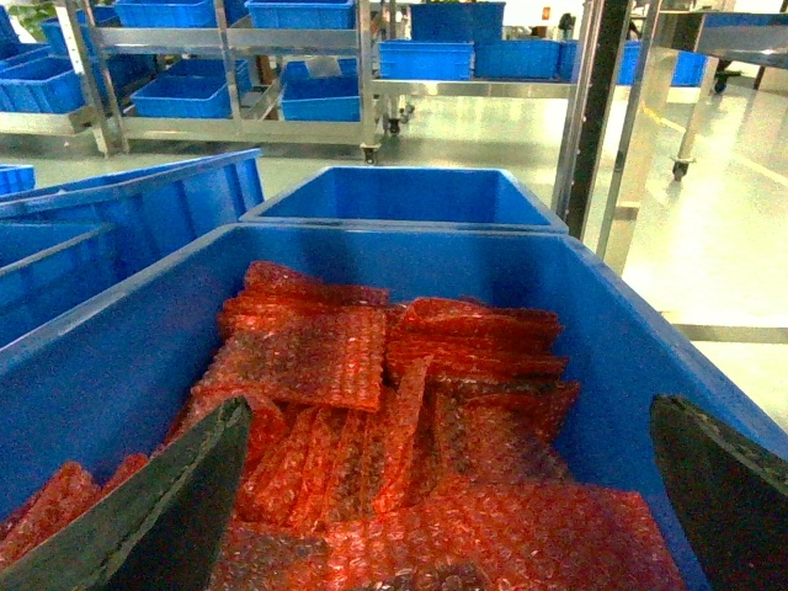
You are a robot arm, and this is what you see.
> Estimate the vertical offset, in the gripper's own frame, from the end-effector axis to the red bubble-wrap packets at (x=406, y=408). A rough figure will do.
Down 0.16 m.
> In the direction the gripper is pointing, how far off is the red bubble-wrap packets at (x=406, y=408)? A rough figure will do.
Roughly 0.18 m.
